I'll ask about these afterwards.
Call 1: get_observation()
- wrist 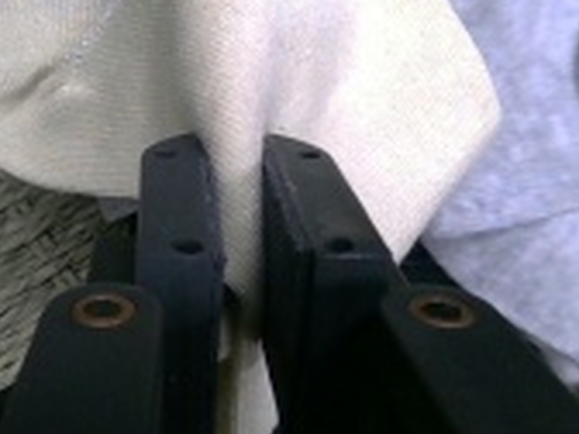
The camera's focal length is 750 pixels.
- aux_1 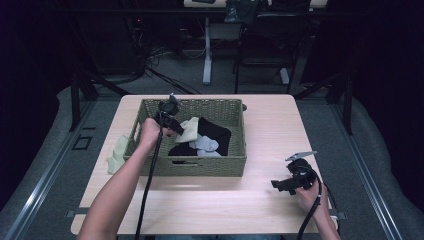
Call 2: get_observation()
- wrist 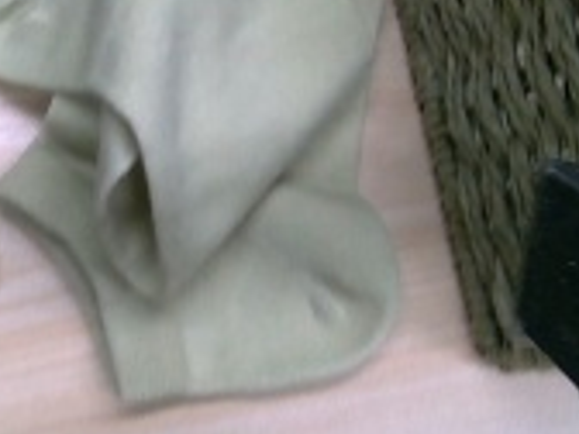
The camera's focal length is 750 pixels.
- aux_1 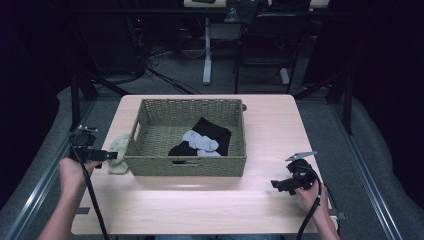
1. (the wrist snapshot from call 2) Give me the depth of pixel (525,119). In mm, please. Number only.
164
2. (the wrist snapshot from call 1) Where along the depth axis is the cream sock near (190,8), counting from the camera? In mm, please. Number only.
102
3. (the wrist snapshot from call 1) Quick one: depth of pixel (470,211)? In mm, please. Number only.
174
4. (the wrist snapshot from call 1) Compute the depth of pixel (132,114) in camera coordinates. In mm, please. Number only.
115
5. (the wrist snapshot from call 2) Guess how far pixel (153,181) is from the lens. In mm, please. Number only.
147
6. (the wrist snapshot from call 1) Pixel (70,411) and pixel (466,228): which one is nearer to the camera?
pixel (70,411)
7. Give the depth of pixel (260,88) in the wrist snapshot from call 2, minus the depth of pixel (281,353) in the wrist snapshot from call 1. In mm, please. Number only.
79
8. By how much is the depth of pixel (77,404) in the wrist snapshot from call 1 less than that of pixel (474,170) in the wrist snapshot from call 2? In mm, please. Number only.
125
